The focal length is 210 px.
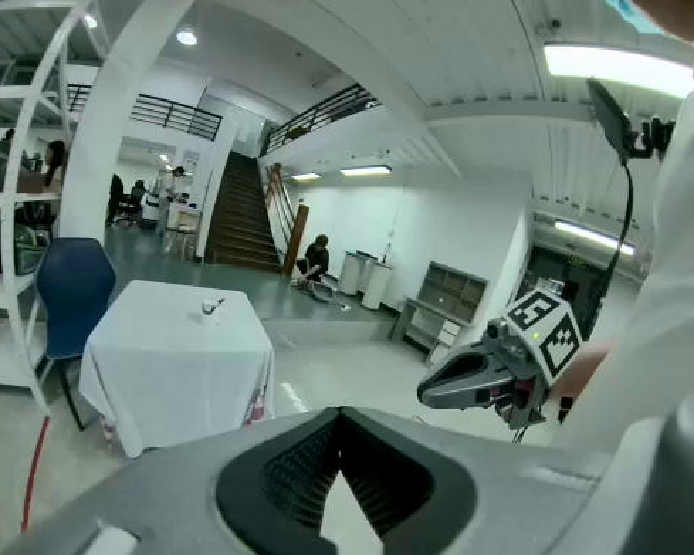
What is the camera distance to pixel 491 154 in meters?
2.337

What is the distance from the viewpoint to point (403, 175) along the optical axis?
3769mm

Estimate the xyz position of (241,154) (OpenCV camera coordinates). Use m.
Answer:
(-3.248, -3.963, 5.978)

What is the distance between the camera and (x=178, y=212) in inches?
105.78

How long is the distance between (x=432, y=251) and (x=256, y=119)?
6.833m

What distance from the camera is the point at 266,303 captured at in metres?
2.213

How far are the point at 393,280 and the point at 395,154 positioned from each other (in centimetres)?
216.7

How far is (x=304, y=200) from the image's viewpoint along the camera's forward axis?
5.898m

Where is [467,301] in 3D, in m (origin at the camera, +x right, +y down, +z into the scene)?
(1.620, 0.296, 2.649)

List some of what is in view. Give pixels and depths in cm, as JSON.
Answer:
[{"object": "cup", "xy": [210, 307], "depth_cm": 70.9}]

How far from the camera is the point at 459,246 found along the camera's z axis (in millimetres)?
2905

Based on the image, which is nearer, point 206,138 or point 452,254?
point 452,254

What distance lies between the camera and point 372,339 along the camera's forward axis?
2.877 m

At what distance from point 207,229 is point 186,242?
0.410 m

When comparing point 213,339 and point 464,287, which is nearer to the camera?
point 213,339

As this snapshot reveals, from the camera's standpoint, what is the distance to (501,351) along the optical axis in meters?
0.209

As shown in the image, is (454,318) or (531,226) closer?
(454,318)

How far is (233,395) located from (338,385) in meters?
1.182
